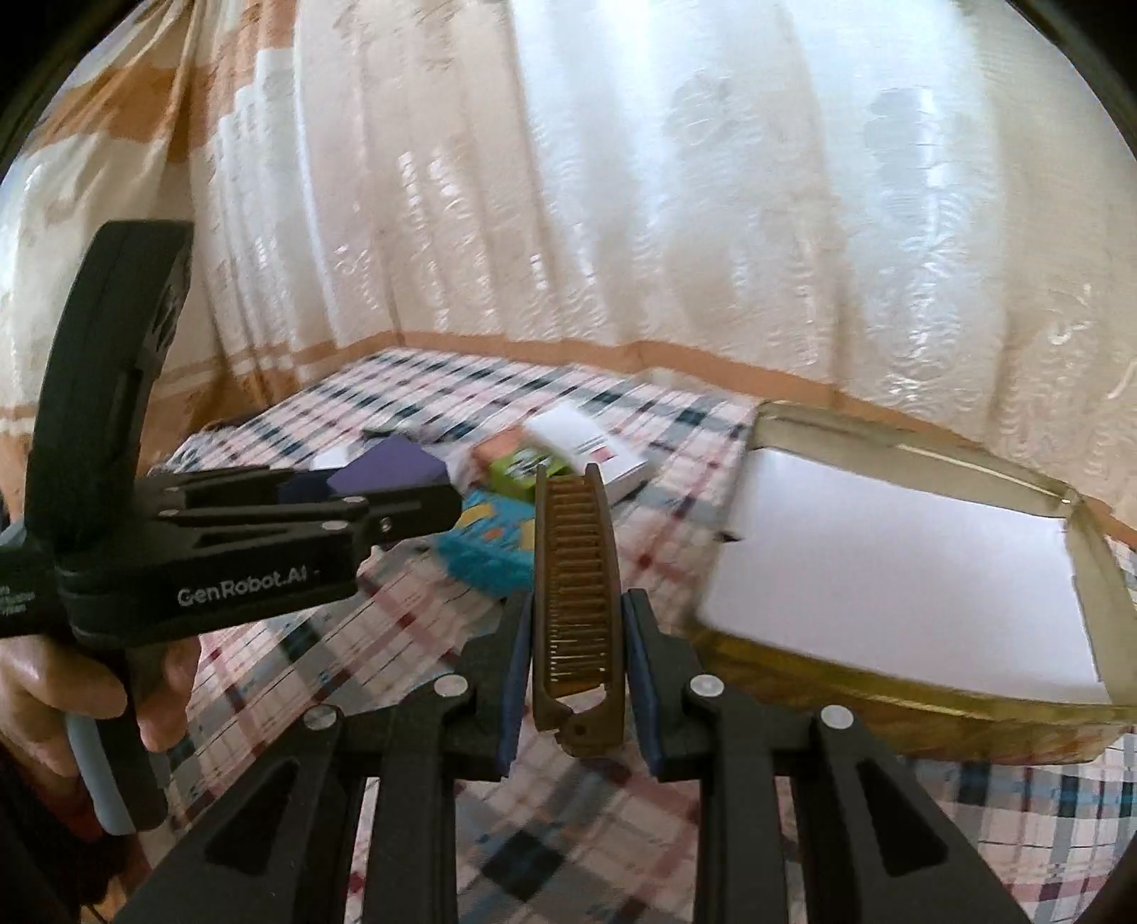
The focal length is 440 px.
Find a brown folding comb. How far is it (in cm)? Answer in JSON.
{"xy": [578, 627], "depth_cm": 11.3}
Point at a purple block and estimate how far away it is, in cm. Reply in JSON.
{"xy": [396, 463], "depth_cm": 16.4}
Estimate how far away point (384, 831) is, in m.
0.043
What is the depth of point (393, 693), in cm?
17.5
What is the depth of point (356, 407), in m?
0.449
